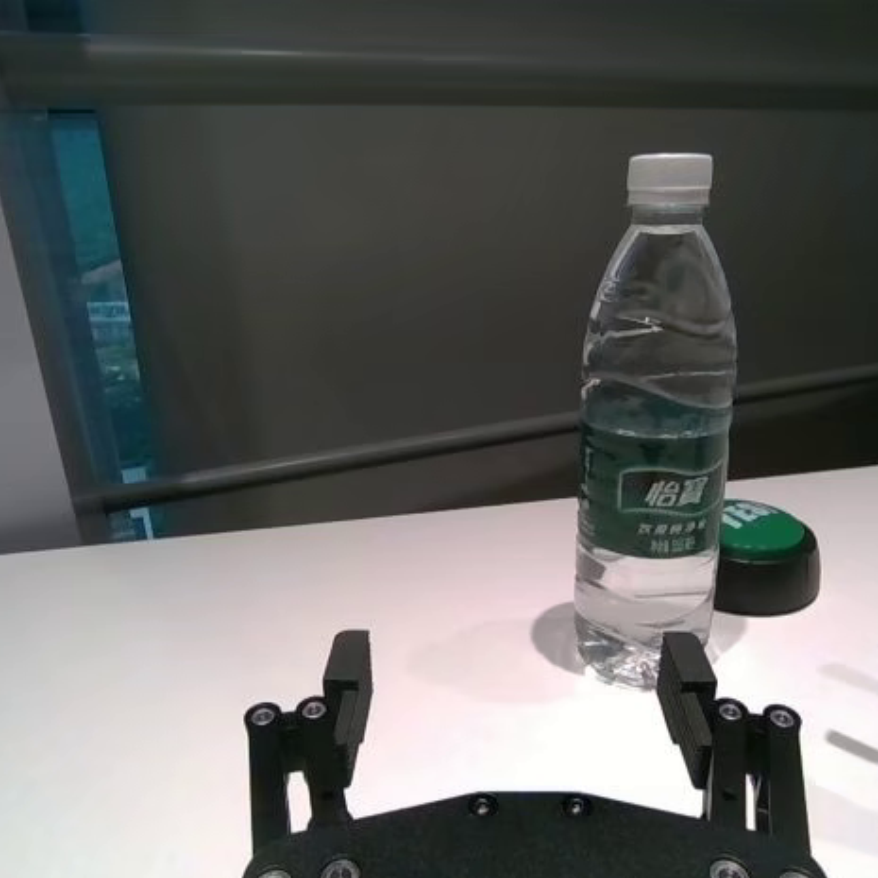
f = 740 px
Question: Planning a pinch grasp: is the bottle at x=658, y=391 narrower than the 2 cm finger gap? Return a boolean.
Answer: false

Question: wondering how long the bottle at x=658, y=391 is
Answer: 22.6 cm

